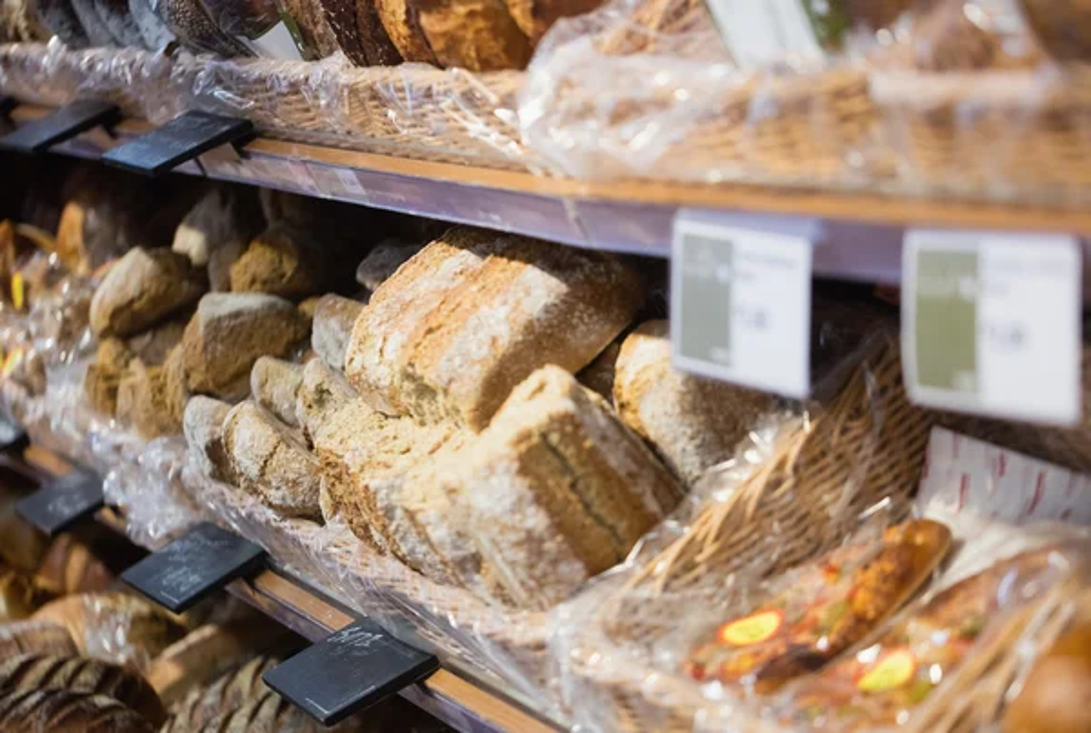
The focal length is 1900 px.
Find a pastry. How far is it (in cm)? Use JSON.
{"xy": [822, 610], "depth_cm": 110.9}
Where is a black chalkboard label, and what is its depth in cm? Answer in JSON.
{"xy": [177, 142], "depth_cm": 153.3}
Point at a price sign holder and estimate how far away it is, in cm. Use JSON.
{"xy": [993, 324], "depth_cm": 93.4}
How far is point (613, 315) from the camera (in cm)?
129.8
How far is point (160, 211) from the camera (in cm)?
200.9
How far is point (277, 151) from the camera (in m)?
1.475
